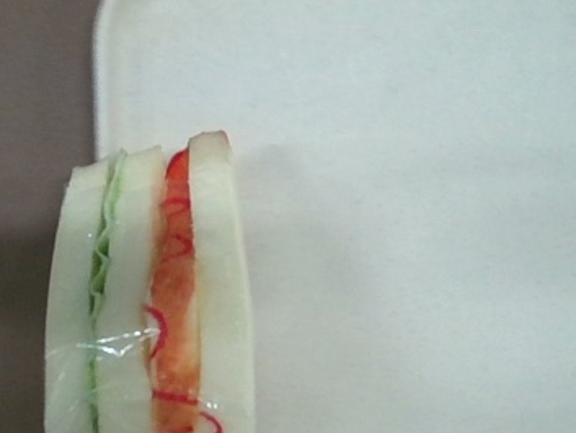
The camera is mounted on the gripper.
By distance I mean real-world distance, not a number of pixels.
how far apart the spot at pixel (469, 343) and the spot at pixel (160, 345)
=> 13.1 cm.
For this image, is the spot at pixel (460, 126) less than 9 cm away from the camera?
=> Nope.
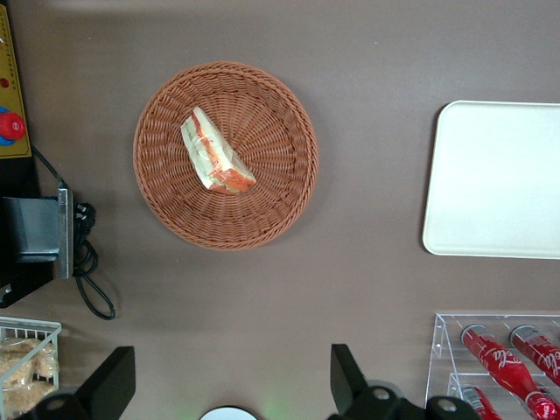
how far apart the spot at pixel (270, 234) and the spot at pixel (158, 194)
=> 19.7 cm.
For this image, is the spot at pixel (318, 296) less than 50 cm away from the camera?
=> Nope.
